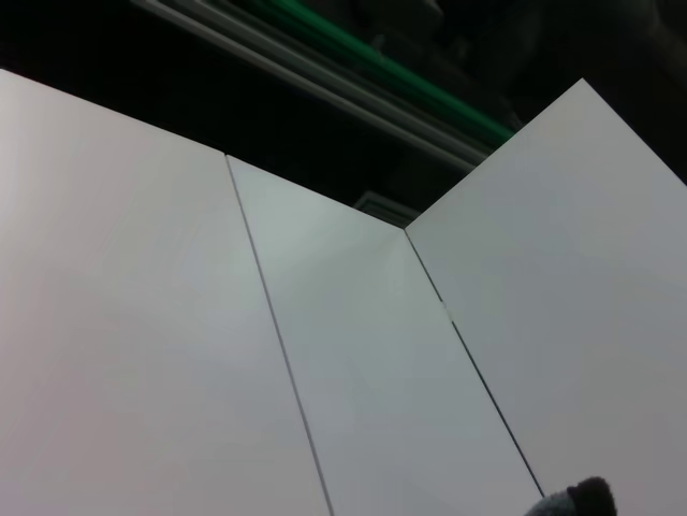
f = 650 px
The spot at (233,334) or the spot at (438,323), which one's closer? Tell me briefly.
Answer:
The spot at (233,334) is closer to the camera.
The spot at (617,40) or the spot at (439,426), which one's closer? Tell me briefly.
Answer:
The spot at (439,426) is closer to the camera.
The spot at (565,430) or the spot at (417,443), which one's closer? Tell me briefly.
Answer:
The spot at (417,443) is closer to the camera.
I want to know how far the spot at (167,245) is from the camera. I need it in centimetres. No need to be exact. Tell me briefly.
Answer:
I'd estimate 66 cm.
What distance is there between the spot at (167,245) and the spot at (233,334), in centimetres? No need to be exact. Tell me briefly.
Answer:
My estimate is 11 cm.
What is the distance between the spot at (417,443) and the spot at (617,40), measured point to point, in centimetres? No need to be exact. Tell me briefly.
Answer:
Just about 203 cm.
